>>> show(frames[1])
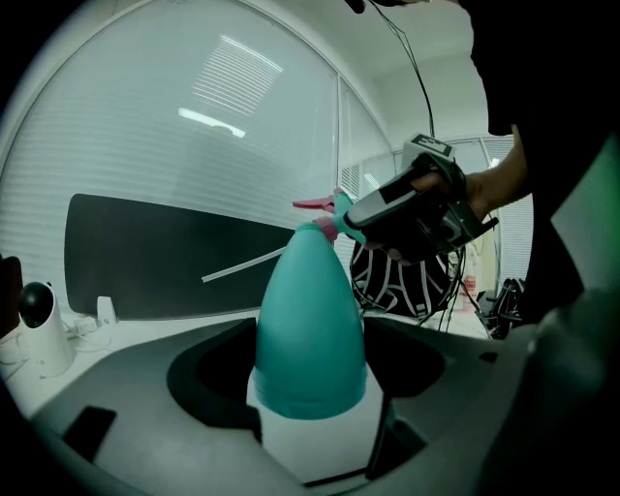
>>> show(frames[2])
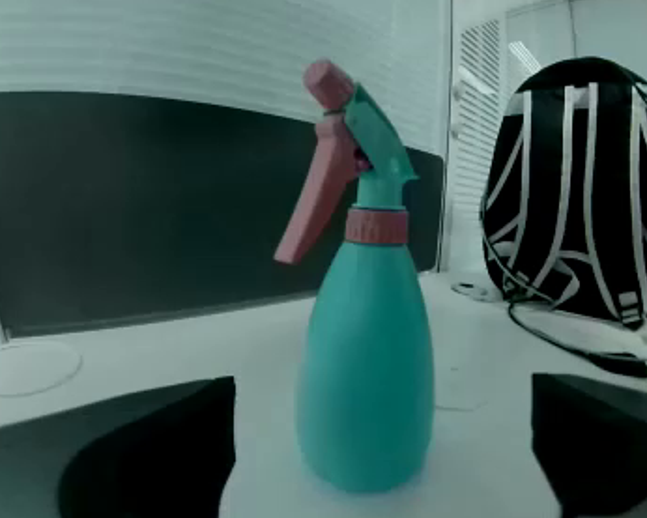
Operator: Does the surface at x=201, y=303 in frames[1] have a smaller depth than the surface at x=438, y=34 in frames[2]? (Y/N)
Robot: Y
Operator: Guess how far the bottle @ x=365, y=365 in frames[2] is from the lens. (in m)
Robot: 0.112 m
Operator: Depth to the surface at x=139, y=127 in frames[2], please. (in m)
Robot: 0.275 m
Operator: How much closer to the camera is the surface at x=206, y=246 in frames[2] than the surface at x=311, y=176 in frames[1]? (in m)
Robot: 0.263 m
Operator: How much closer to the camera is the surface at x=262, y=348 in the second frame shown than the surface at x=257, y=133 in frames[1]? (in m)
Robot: 0.117 m
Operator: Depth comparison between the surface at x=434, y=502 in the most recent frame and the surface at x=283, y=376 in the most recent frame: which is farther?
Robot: the surface at x=283, y=376 in the most recent frame
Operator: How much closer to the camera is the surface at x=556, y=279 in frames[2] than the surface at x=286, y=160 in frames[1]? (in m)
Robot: 0.169 m
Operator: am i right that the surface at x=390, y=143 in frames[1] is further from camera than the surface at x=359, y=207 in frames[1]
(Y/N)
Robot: Y
